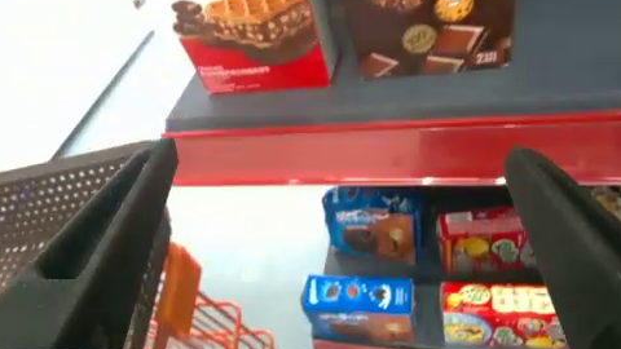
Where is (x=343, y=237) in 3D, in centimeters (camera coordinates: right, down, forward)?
(5.1, 9.7, 65.3)

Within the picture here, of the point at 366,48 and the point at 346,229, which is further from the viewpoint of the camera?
the point at 346,229

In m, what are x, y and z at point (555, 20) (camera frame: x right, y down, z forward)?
(0.154, -0.097, 0.268)

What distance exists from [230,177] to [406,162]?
4.79 inches

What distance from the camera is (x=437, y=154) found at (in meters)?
0.25

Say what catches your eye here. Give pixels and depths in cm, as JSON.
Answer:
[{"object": "brown biscuit box", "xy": [423, 0], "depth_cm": 23.3}, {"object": "wafer box", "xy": [242, 7], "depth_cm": 25.7}, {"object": "shelf", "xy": [617, 31], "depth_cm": 24.5}]

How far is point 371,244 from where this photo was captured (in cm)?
64.1

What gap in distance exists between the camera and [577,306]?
0.09 metres

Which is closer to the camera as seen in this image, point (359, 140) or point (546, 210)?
point (546, 210)

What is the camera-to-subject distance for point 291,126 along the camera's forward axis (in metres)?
0.27

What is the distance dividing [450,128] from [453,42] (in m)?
0.05

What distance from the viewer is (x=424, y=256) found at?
630 millimetres

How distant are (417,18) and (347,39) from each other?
0.247ft

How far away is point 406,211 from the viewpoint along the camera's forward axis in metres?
0.58

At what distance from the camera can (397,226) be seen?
1.969 feet

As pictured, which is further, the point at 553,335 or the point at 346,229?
the point at 346,229

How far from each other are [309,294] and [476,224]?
0.772 feet

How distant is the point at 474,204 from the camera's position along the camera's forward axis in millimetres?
598
